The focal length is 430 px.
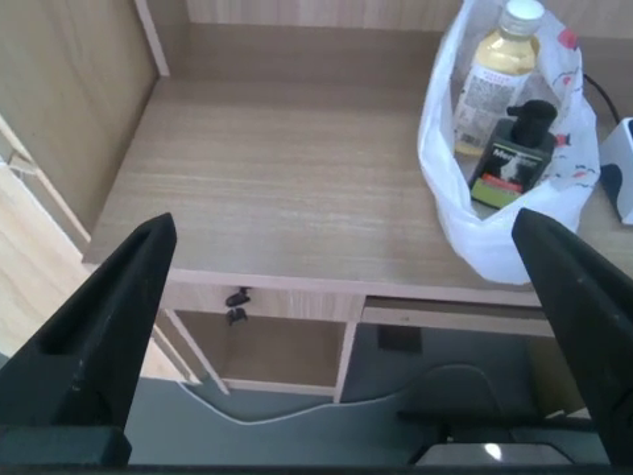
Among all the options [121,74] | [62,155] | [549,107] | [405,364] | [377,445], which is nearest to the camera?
[549,107]

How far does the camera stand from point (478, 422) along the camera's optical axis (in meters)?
1.065

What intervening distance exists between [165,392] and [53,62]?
2.866 ft

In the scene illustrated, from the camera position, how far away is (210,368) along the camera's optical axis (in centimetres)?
90.3

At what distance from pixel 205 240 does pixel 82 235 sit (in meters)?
0.171

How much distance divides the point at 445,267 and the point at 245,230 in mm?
226

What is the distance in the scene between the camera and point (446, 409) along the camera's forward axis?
1.081 meters

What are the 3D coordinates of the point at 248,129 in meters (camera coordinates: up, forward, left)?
(0.145, 0.594, 0.094)

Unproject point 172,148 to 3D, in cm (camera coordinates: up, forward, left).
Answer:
(11.6, 57.1, 19.1)

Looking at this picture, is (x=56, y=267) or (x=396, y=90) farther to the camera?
(x=396, y=90)

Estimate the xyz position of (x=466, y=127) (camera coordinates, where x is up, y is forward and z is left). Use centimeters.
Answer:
(13.4, 54.6, -18.3)

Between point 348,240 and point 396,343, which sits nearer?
point 348,240

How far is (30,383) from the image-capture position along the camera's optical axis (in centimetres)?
7.2

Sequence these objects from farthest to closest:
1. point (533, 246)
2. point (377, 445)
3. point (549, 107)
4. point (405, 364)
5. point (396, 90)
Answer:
point (405, 364) > point (377, 445) > point (396, 90) > point (549, 107) > point (533, 246)

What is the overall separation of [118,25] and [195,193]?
0.241 m

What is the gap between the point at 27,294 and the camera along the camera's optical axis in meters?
0.670

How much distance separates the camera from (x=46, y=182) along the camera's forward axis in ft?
1.501

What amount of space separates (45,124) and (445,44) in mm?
436

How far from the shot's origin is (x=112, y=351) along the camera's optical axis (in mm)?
88

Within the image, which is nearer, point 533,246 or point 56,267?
point 533,246

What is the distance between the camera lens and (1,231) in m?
0.516

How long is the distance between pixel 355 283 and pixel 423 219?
120 millimetres

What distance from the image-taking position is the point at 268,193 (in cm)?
53.2
